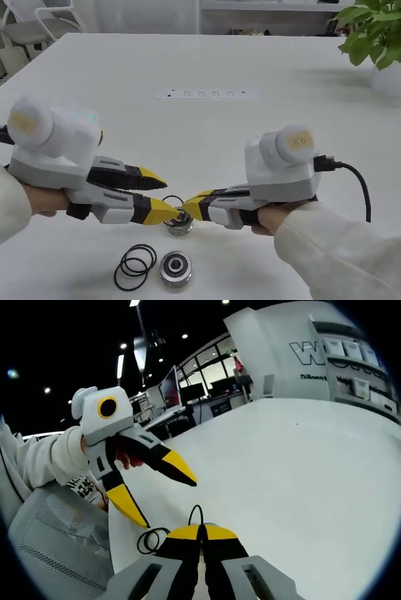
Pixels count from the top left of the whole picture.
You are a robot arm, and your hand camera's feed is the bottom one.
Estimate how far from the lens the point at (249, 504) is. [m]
about 0.18 m
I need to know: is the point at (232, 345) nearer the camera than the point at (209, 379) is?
yes
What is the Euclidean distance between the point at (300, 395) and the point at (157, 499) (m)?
about 2.18 m
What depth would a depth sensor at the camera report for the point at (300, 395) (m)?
about 1.41 m
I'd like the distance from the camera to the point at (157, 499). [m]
about 0.26 m
